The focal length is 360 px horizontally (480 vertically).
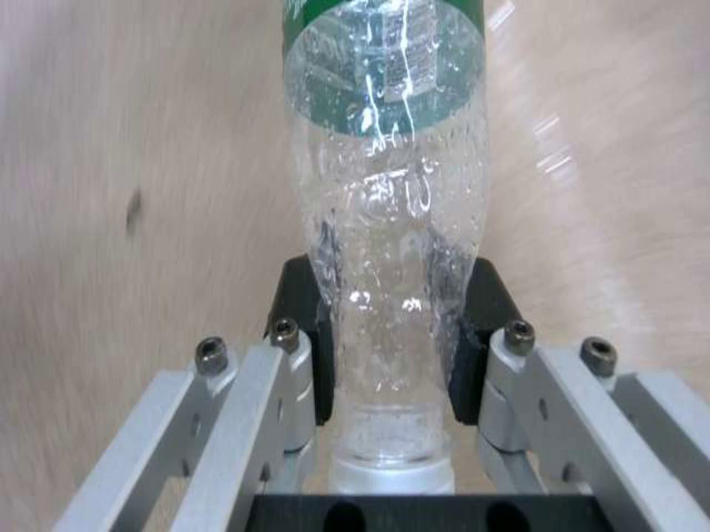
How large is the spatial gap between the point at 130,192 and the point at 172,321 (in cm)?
6.9

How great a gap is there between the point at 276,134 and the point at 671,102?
0.271 metres

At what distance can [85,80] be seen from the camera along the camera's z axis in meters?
0.237

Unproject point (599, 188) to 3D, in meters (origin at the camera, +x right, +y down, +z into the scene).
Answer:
(0.153, -0.038, 0.227)

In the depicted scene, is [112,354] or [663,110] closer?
[112,354]

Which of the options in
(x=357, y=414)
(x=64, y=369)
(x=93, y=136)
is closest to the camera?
(x=357, y=414)

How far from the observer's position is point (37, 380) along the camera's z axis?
0.596 feet

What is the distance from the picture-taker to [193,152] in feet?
0.732

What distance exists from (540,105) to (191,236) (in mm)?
233

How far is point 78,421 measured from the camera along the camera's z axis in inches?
6.96

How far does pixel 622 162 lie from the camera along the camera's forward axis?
233 mm

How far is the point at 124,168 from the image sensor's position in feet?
0.717

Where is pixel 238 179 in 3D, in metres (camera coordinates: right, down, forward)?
(-0.072, -0.040, 0.219)

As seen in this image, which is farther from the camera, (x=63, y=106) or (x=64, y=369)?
(x=63, y=106)

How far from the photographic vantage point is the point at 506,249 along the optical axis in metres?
0.213

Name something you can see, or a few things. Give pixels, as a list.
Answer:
- clear plastic green-labelled bottle (384, 222)

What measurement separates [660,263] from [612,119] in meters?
0.080

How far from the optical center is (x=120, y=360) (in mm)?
186
